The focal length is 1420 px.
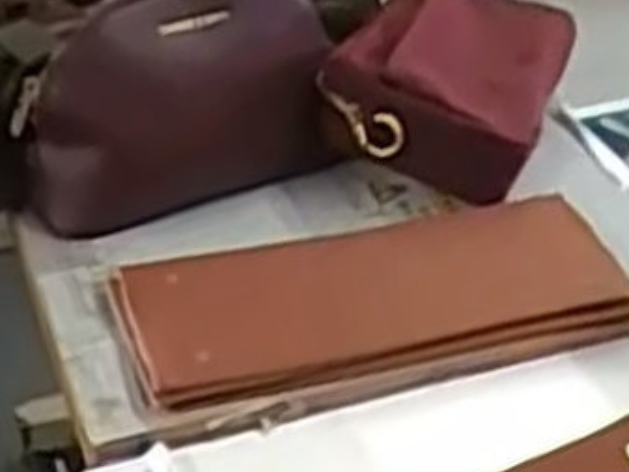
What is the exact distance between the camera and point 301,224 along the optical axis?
2.622ft

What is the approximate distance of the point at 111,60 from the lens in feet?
2.493

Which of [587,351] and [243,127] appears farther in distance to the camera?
[243,127]

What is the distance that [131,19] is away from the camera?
76.1cm

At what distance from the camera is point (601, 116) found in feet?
2.934

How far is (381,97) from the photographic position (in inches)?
30.71

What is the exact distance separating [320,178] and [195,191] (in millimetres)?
74

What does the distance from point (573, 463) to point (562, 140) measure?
28.7 cm

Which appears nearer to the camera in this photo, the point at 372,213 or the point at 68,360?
the point at 68,360

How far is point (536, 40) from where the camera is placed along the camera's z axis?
85.8 centimetres

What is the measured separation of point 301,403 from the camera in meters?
0.672

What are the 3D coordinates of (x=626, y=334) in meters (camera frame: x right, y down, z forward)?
(0.158, 0.050, 0.712)

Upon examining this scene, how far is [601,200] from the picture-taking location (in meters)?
0.814

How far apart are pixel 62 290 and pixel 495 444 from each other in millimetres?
241

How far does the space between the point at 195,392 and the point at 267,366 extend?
0.121ft

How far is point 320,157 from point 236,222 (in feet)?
0.205

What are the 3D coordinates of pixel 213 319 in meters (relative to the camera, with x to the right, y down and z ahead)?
(-0.049, 0.041, 0.686)

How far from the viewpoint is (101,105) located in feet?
2.525

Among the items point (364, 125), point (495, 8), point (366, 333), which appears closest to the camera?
point (366, 333)

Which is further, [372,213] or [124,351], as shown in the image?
[372,213]

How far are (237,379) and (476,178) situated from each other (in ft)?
0.678

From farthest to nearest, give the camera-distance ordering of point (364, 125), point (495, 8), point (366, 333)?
point (495, 8)
point (364, 125)
point (366, 333)

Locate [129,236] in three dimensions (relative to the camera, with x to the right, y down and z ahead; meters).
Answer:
(-0.103, 0.000, 0.795)
